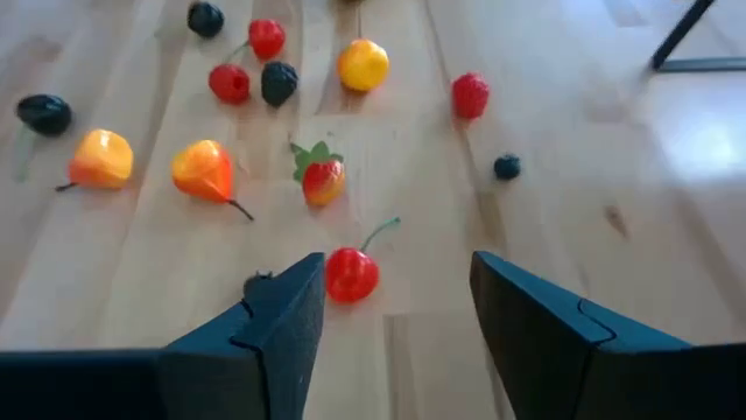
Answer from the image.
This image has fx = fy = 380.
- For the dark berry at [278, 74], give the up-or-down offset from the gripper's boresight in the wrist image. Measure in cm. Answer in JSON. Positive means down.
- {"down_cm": -5.1}
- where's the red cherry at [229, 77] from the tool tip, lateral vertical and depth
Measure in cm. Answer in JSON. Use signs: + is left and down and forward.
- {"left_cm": 9.9, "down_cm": -4.9, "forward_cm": 15.4}
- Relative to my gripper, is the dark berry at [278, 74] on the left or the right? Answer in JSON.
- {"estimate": "left"}
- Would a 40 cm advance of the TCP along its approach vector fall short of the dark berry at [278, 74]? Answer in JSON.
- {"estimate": false}
